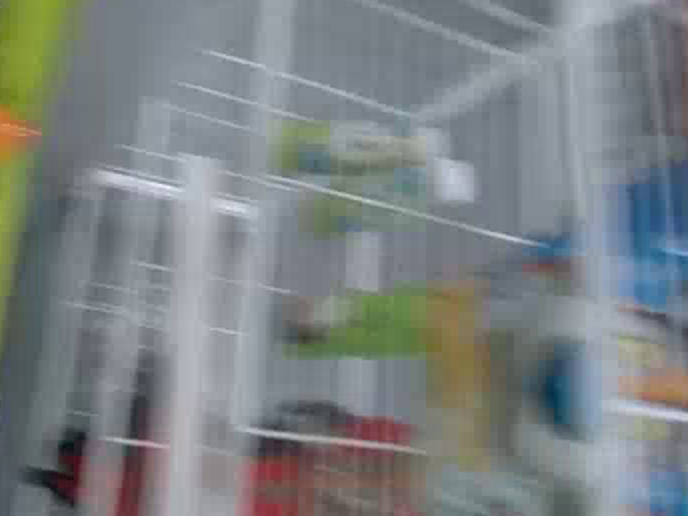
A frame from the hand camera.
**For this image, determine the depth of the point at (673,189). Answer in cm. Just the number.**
44.1

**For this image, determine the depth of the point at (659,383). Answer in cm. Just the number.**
42.7

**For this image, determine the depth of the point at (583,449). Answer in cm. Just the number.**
42.7

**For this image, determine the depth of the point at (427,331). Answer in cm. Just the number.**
54.3

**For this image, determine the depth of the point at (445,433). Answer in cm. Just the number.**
50.4

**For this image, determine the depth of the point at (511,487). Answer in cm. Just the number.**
45.9

